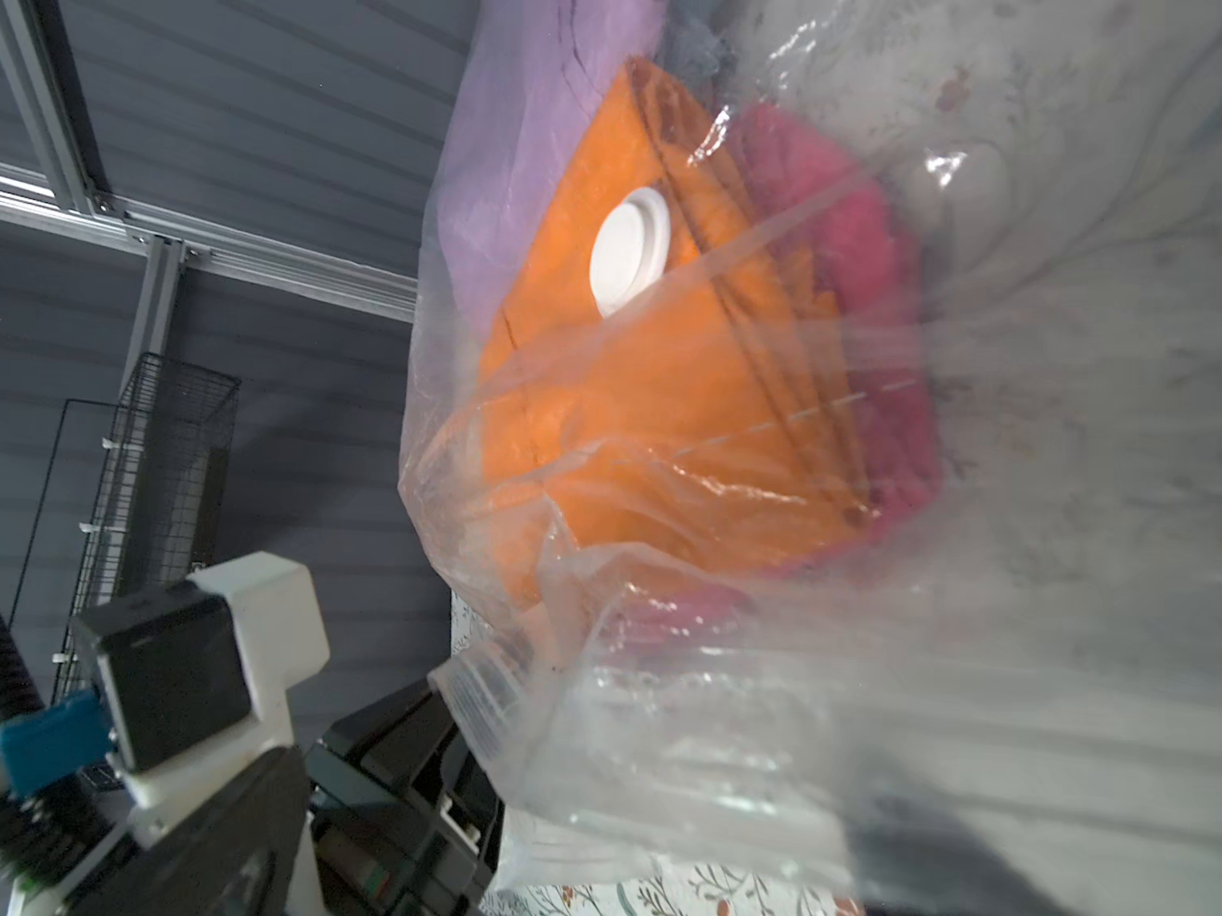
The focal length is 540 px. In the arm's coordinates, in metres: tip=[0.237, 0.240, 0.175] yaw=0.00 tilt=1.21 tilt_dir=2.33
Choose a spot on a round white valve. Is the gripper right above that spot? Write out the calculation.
Round white valve: pixel (629, 252)
Where the gripper would land: (1032, 722)
Error right in the image ≈ -0.072 m
Error up in the image ≈ 0.172 m
Image right, in the arm's axes = (cos(yaw), sin(yaw)) = (cos(0.00), sin(0.00)) = (1.000, 0.000)
Image up, in the arm's axes = (-sin(yaw), cos(yaw)) = (0.000, 1.000)
Move = error right × image right + error up × image up = -0.072 × (1.000, 0.000) + 0.172 × (0.000, 1.000) = (-0.072, 0.172) m
New position = tip + move = (0.237, 0.240) + (-0.072, 0.172) = (0.165, 0.412) m
Distance to move = √((-0.072)² + 0.172²) = 0.186 m
Lined up (within 0.02 m)? 0.186 ≥ 0.02, so no
